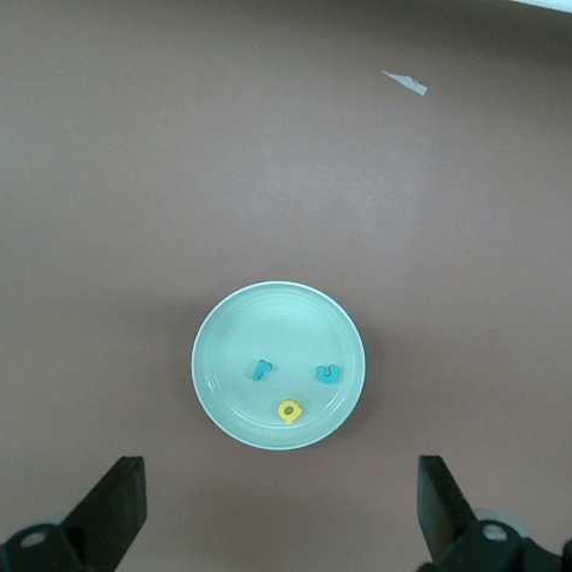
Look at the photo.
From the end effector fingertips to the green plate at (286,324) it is 0.378 m.
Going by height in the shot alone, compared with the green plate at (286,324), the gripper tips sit lower.
